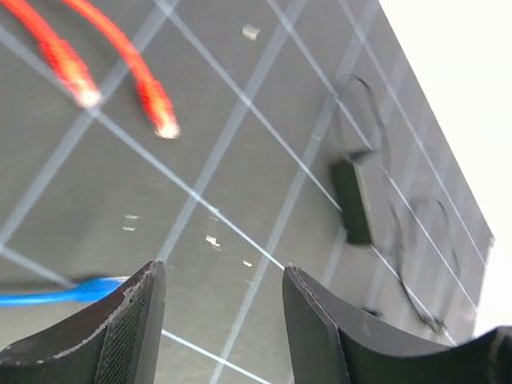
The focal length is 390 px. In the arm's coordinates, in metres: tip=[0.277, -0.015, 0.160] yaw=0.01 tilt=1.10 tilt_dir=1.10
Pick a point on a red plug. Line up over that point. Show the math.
Red plug: pixel (61, 57)
Where the gripper would land: (78, 255)
Error right in the image ≈ -0.017 m
Error up in the image ≈ 0.124 m
Image right, in the arm's axes = (cos(yaw), sin(yaw)) = (cos(0.01), sin(0.01)) = (1.000, 0.010)
Image up, in the arm's axes = (-sin(yaw), cos(yaw)) = (-0.010, 1.000)
Move = error right * image right + error up * image up = -0.017 * (1.000, 0.010) + 0.124 * (-0.010, 1.000) = (-0.018, 0.124) m
Goal = tip + move = (0.277, -0.015) + (-0.018, 0.124) = (0.259, 0.109) m
Length of the move = sqrt((-0.018)^2 + 0.124^2) = 0.125 m
Lined up before moving (within 0.02 m)? 0.125 >= 0.02, so no
